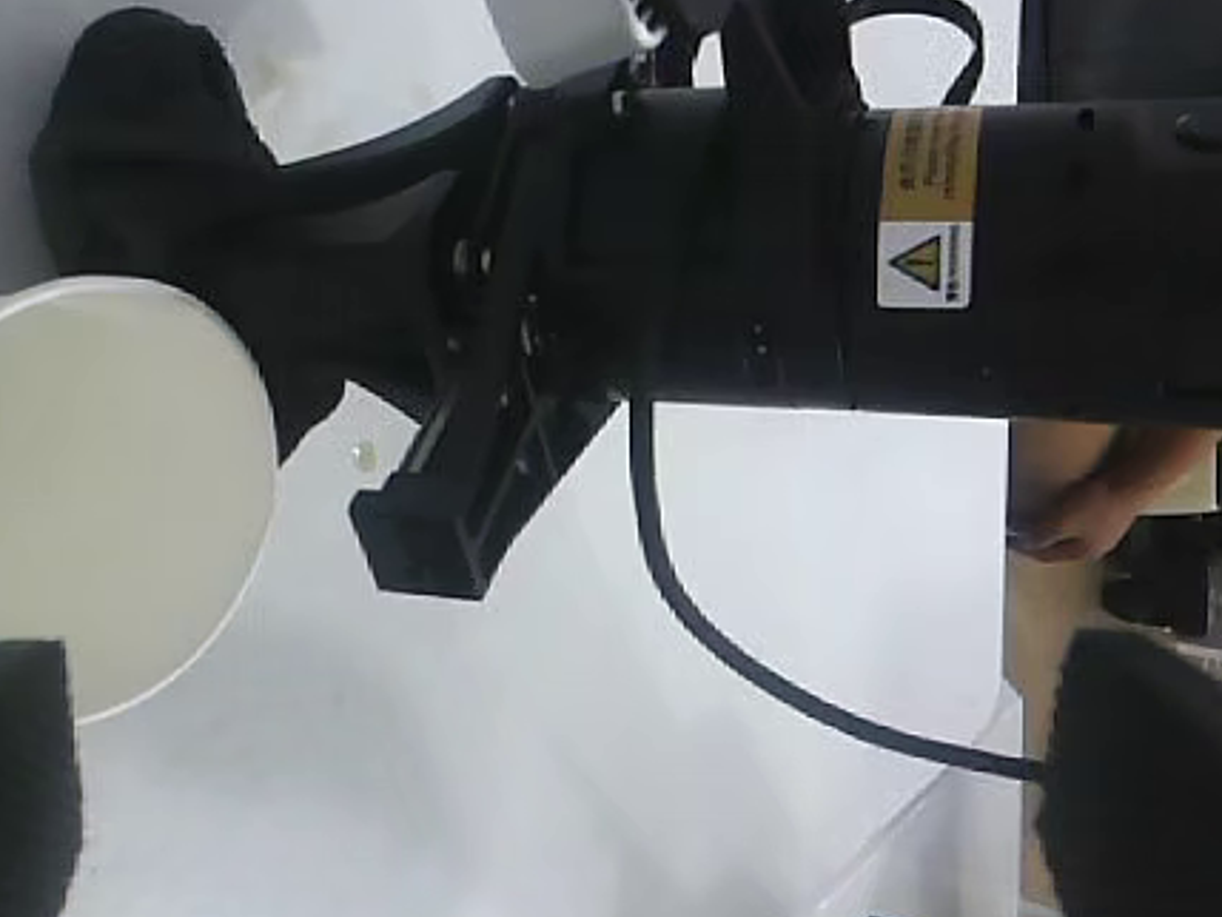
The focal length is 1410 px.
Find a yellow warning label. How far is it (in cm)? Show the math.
Location: (930, 212)
Endpoints: (921, 308), (933, 109)
Apparent size = sqrt((933 - 921)**2 + (308 - 109)**2) = 199 px
Actual size ~ 3.2 cm
Depth = focal length * actual size / apparent size = 1410 * 3.2 / 199 = 22.7 cm
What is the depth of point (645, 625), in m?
0.51
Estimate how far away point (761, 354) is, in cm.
23.1
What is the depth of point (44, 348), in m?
0.27
